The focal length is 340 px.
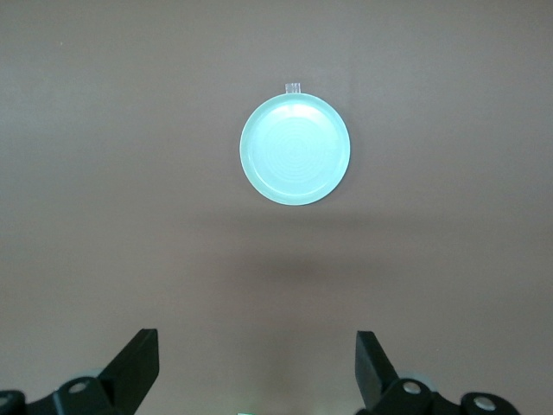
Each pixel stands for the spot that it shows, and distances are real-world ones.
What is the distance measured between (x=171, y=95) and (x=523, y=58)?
0.56 m

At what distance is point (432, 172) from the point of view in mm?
548

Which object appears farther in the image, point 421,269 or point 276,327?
point 276,327

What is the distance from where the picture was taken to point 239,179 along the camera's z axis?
1.957ft

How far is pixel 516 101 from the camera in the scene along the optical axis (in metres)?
0.51

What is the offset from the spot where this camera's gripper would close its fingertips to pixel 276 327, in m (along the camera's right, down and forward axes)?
(0.006, 0.160, 0.476)

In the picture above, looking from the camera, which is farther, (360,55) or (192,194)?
(192,194)

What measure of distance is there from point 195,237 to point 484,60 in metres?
0.56

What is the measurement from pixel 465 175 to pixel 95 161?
0.66 meters

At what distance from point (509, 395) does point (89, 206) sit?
857 mm

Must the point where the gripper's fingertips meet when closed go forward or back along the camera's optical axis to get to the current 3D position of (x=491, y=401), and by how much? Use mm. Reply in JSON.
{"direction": "back", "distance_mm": 70}

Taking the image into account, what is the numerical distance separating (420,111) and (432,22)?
0.436 feet

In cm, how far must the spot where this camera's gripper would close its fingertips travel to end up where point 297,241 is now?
44.1

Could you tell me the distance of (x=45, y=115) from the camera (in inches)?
24.59

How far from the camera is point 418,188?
1.824 feet

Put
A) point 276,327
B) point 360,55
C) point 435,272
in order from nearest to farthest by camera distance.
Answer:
point 360,55 < point 435,272 < point 276,327

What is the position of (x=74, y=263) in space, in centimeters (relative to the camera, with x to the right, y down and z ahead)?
(-41.7, 10.6, 67.7)

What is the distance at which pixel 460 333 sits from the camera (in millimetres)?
592

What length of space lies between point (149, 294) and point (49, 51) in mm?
485

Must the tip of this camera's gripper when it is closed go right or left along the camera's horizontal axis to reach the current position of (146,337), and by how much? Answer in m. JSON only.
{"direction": "left", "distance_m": 0.045}

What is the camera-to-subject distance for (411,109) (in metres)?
0.54

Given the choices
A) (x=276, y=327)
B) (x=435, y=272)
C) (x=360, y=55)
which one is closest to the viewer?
(x=360, y=55)

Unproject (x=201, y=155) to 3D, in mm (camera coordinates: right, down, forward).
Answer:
(-138, -100, 598)

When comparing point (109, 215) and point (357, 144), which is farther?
point (109, 215)

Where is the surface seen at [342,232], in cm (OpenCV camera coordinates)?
(11.1, 3.7, 58.8)

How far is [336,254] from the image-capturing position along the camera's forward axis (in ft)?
1.96

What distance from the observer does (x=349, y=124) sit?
553 mm
